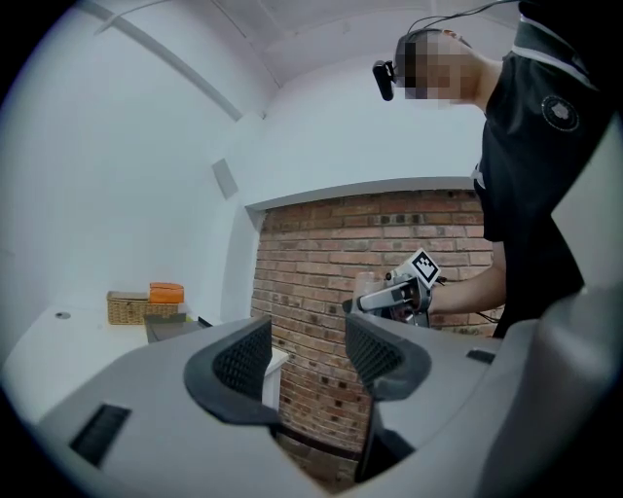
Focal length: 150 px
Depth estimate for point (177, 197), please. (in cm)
Approx. 58.0 centimeters.

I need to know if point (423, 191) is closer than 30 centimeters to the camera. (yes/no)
No.

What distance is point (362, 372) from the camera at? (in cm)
Approx. 7.1 centimeters.

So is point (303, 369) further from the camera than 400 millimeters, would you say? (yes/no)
Yes.

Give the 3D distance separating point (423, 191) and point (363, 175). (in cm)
Approx. 30.2 centimeters.

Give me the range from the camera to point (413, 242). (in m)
Approx. 0.535 meters.

